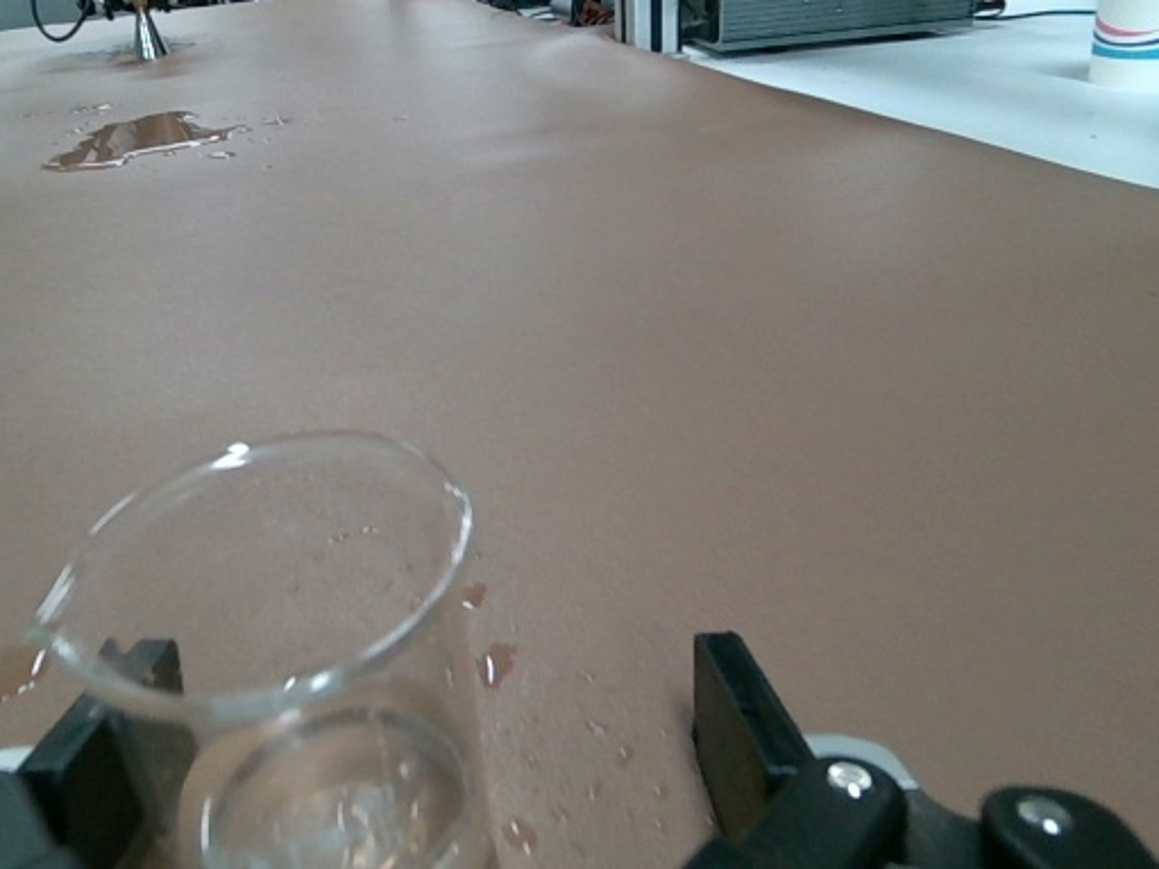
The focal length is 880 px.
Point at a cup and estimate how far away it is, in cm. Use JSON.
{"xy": [295, 561], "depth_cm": 19.6}
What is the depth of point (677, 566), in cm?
18.5
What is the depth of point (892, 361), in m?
0.25
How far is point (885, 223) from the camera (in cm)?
35.2
